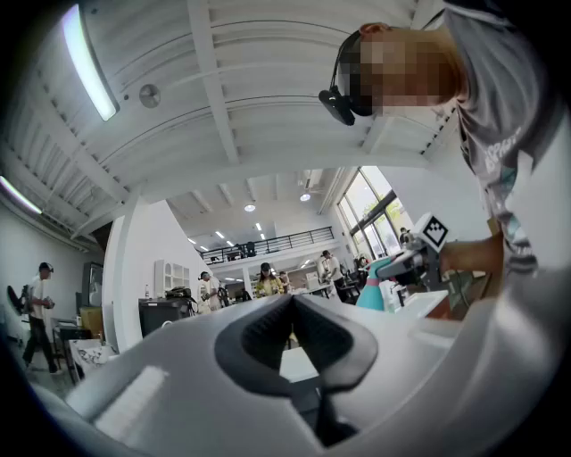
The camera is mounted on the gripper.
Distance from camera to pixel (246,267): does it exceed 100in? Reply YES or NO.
YES.
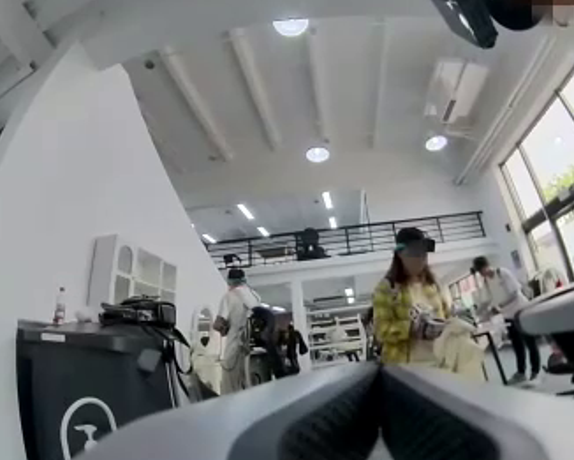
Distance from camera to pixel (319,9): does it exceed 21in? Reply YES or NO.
YES.
